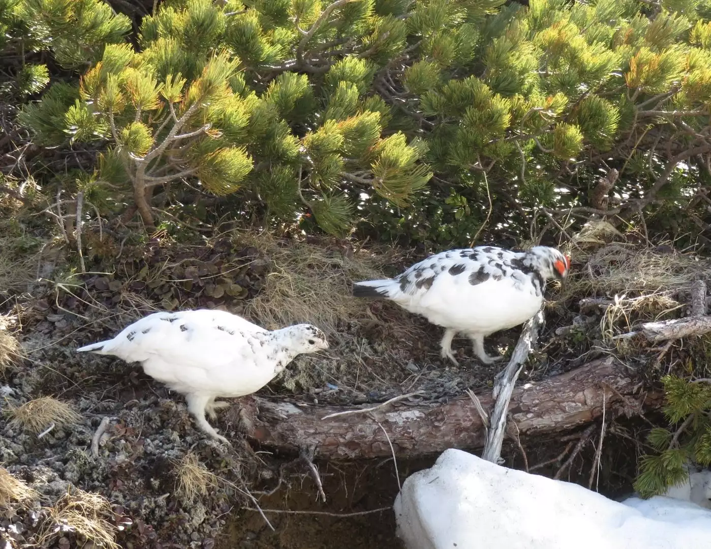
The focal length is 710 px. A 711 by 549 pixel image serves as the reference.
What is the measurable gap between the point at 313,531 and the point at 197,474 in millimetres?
736

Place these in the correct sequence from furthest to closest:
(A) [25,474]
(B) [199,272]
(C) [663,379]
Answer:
1. (B) [199,272]
2. (C) [663,379]
3. (A) [25,474]

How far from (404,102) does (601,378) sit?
1.71m

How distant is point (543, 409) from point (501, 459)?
0.27 meters

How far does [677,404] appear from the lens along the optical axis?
270cm

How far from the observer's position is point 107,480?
2.41 m

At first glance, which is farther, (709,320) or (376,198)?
(376,198)

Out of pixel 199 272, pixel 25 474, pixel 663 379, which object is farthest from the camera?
pixel 199 272

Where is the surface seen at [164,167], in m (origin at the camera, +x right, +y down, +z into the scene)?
(-0.78, -0.44, 2.93)

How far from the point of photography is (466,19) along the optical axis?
11.7ft

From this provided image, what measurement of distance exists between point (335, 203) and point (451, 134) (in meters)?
0.70

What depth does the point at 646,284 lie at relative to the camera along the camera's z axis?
10.8 feet

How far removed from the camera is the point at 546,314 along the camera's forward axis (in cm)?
359

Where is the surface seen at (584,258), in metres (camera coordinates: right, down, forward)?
(1.19, -0.08, 3.70)

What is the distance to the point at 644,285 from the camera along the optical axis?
3.29m

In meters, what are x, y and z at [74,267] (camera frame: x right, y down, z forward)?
(-1.26, -0.03, 3.20)

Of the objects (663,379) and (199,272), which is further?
(199,272)

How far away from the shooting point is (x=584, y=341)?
320cm

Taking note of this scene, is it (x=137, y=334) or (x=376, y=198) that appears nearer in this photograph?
(x=137, y=334)

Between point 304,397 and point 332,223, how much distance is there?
30.5 inches

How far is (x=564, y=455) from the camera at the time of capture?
302 centimetres

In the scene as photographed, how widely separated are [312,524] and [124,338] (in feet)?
3.72

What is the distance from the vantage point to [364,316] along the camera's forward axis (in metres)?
3.51
